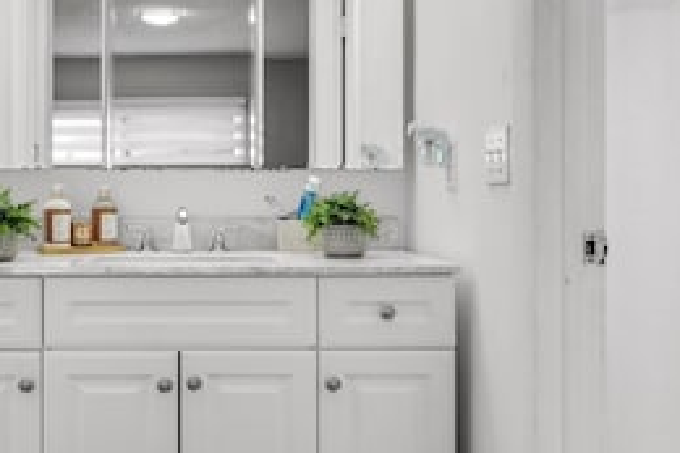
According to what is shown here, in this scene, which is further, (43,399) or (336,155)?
(336,155)

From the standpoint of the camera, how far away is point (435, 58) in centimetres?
259

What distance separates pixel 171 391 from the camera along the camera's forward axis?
87.7 inches

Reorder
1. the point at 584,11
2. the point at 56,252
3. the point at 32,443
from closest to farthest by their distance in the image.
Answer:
1. the point at 584,11
2. the point at 32,443
3. the point at 56,252

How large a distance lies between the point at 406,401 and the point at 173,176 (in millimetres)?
959

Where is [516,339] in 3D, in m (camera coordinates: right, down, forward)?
(0.32, 0.21, 1.99)

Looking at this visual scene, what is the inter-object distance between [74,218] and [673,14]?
159 centimetres

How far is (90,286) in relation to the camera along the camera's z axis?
2216 millimetres

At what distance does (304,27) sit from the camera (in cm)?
285

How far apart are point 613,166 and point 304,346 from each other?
2.46 ft

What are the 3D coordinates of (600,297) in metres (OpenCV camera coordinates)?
(0.43, 0.12, 1.84)

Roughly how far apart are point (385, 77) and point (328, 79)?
0.51 feet

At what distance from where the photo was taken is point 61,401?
2.19 m

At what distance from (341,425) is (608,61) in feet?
3.07

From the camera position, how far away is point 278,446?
226 centimetres

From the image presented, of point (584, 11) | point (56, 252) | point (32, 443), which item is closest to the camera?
point (584, 11)

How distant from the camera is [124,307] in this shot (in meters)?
2.23

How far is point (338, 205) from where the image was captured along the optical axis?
2519 mm

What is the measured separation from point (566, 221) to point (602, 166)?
11 cm

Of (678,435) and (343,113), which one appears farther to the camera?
(343,113)

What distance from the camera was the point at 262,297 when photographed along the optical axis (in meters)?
2.27

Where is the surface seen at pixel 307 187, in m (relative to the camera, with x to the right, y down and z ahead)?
(-0.10, -0.11, 2.84)

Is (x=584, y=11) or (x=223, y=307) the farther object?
(x=223, y=307)
